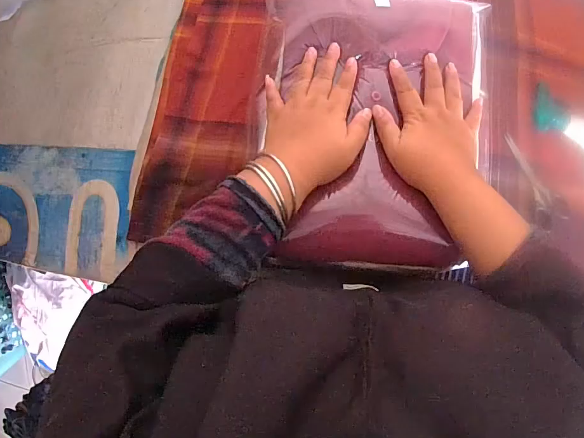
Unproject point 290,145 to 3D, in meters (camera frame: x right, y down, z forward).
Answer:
(-0.002, -0.070, 0.368)

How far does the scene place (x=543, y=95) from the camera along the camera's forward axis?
481 mm

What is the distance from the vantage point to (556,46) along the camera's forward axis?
489 millimetres

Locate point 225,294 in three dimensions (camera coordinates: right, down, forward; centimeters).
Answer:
(-5.7, 6.2, 31.9)

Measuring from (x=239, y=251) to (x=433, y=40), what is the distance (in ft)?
1.033

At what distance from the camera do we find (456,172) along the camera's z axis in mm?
353

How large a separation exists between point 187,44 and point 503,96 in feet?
1.525

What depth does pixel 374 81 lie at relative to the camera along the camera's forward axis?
1.379 feet

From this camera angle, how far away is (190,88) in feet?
1.646

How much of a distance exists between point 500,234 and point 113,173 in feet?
1.609

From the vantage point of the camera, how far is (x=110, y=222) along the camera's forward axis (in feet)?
1.660

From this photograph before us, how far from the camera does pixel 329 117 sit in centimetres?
37.8

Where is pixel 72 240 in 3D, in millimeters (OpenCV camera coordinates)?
(-323, 30, 503)

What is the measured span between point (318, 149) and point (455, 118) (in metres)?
0.153

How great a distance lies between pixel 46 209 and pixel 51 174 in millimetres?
51

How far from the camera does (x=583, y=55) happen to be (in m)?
0.478

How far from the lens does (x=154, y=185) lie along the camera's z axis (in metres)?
0.494
